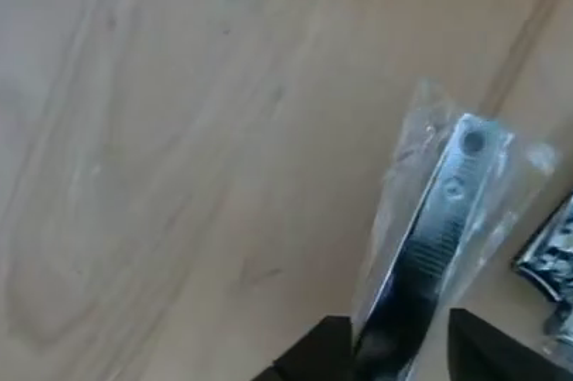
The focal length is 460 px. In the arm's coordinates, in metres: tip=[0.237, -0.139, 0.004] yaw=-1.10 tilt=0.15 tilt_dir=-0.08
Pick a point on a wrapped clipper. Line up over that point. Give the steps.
Wrapped clipper: at (422, 261)
Where the gripper would land: (394, 317)
Gap right in the image ≈ 0.007 m
Gap up in the image ≈ 0.013 m
Image right, in the arm's axes = (cos(yaw), sin(yaw)) = (cos(-1.10), sin(-1.10)) = (0.454, -0.891)
Image up, in the arm's axes = (-sin(yaw), cos(yaw)) = (0.891, 0.454)
Move = gap right * image right + gap up * image up = 0.007 * (0.454, -0.891) + 0.013 * (0.891, 0.454) = (0.015, 0.000) m
New position = tip + move = (0.237, -0.139) + (0.015, 0.000) = (0.252, -0.139) m
Length of the move = sqrt(0.015^2 + 0.000^2) = 0.015 m
Lined up before the move (within 0.02 m)? 0.015 < 0.02, so yes
